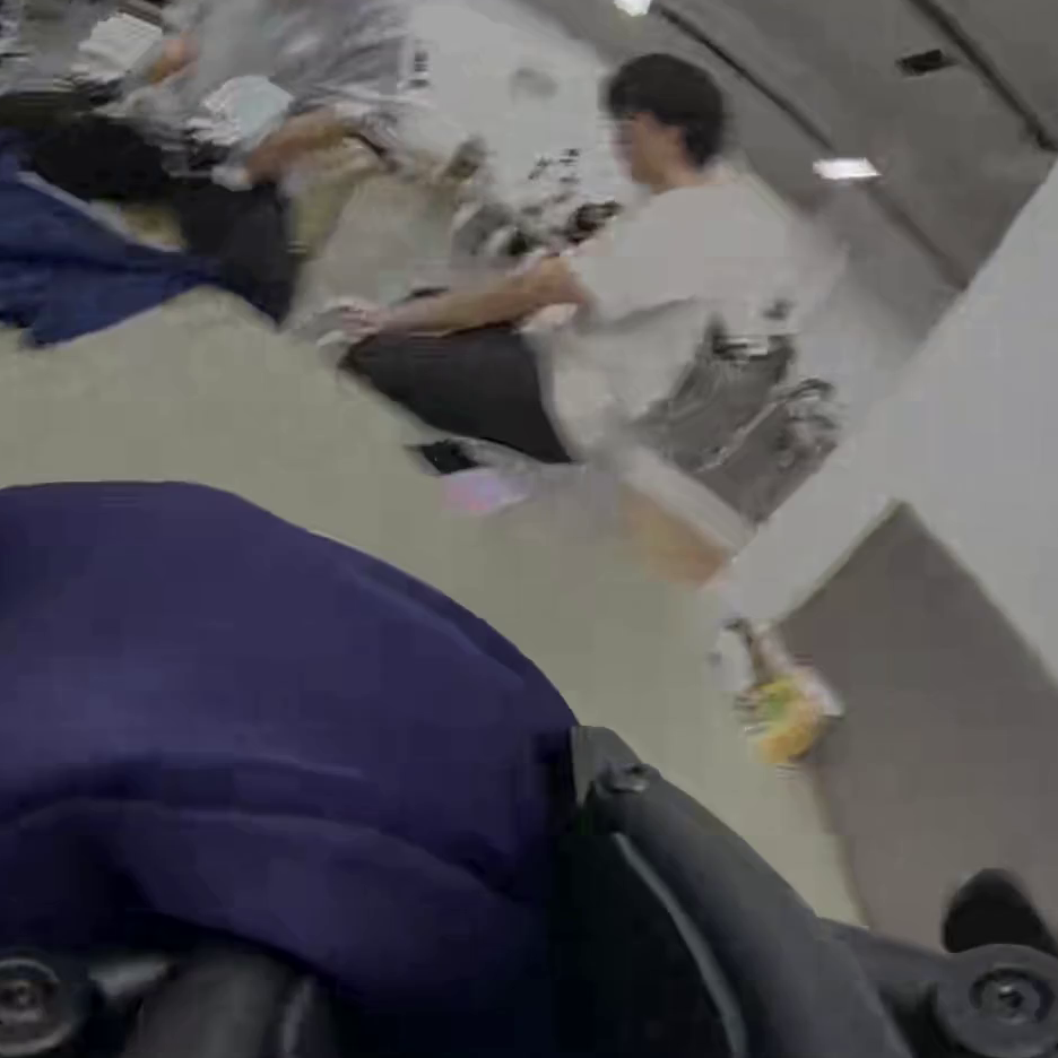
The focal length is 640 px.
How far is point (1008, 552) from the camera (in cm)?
86.3
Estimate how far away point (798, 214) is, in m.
7.936
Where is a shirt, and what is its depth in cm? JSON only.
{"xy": [708, 253], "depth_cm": 104.0}
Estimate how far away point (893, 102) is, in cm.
694.9
